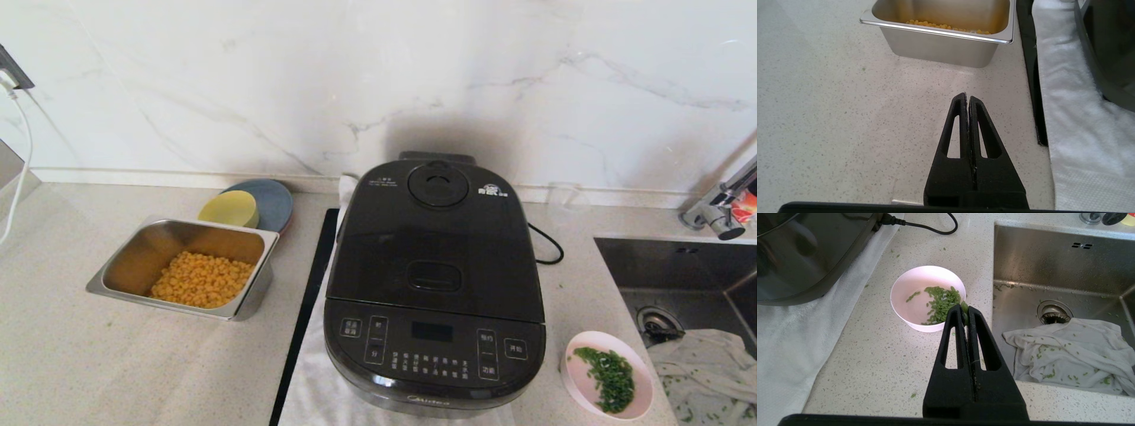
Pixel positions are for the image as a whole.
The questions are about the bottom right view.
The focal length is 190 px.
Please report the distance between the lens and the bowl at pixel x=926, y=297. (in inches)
Around 13.2 inches.

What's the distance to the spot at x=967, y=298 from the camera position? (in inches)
Around 13.5 inches.

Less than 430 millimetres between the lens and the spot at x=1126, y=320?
No.

